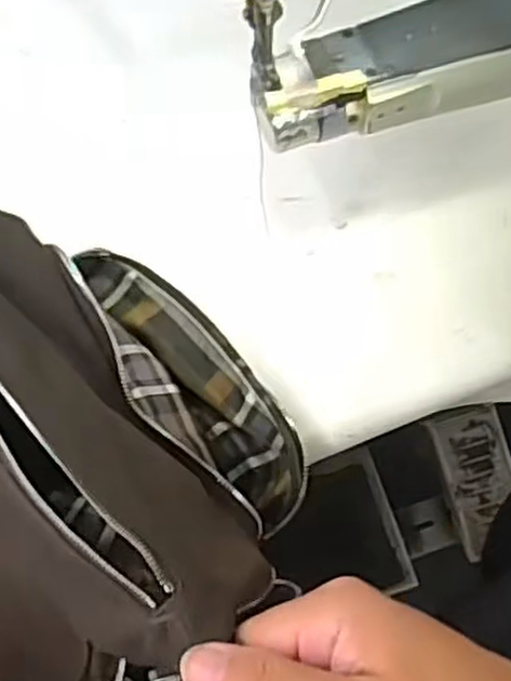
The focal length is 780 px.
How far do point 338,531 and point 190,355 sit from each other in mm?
742

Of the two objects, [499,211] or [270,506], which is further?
[499,211]

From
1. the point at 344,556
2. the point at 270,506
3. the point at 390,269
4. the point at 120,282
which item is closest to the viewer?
the point at 270,506

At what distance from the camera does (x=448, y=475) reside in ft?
3.74

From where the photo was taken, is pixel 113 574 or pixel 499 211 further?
pixel 499 211

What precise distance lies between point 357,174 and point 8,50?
12.67 inches

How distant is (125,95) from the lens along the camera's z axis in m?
0.65

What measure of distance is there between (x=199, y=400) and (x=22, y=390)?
126mm

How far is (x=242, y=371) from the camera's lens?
450 millimetres

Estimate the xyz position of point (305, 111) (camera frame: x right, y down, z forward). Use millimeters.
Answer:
(28, -126, 444)

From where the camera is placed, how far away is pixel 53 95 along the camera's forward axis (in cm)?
65.2

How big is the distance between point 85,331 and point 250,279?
0.16 m

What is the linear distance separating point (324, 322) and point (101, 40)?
0.33 meters

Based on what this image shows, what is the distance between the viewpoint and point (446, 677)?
0.27 meters

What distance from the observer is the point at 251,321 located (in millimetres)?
533

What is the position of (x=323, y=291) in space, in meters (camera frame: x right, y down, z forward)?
(0.047, -0.033, 0.541)

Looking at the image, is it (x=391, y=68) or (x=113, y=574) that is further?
(x=391, y=68)

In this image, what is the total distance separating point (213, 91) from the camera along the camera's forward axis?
0.65 metres

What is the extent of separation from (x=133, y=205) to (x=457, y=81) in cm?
24.6

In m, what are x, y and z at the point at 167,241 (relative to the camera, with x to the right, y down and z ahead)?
(-0.061, -0.069, 0.562)

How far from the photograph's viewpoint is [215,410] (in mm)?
460

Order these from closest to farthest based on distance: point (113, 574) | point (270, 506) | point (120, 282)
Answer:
point (113, 574) < point (270, 506) < point (120, 282)

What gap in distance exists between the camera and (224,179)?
59.7 cm
